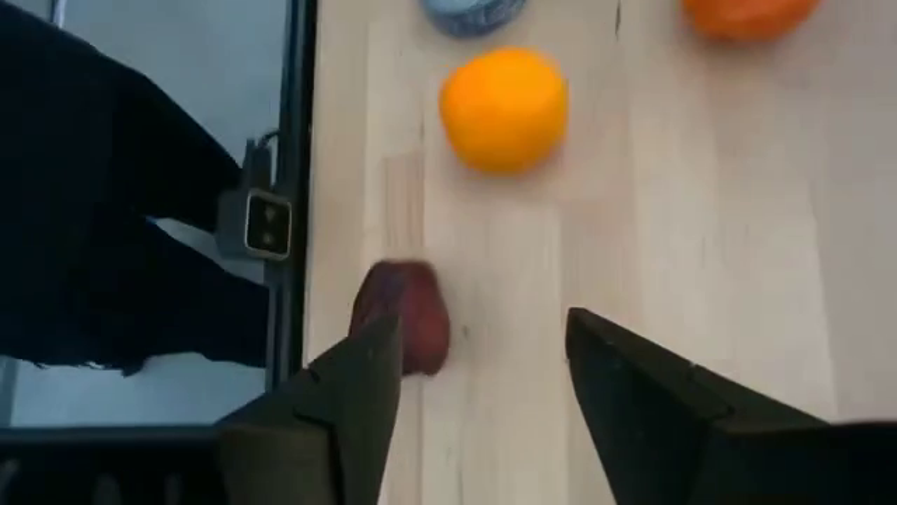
**What lateral and vertical jog brings the TCP onto the line toward the orange at (502,97)?
A: 0.8 inches left and 1.8 inches down B: 0.8 inches right and 1.8 inches up C: 0.8 inches right and 1.8 inches down D: 0.8 inches left and 1.8 inches up**
B

**Tell me if the tool tip is pointed at the dark red fruit with no more than 2 inches of miss.
A: Yes B: No**
B

**what's the forward distance to the orange at (502,97) from the fingertips along the approach axis
A: 6.7 inches B: 4.6 inches**
A

**Forward distance along the approach axis, fingertips to the dark red fruit?
A: 6.0 inches B: 2.8 inches**
A

